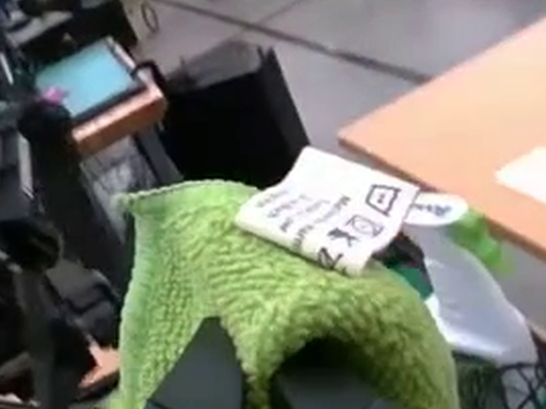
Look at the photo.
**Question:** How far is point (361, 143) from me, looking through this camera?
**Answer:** Roughly 4.1 feet.

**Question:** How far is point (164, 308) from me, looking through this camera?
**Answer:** Roughly 0.4 feet.

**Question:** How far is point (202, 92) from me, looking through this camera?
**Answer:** Roughly 9.8 feet.

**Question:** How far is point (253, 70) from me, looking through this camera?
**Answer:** Roughly 9.7 feet.

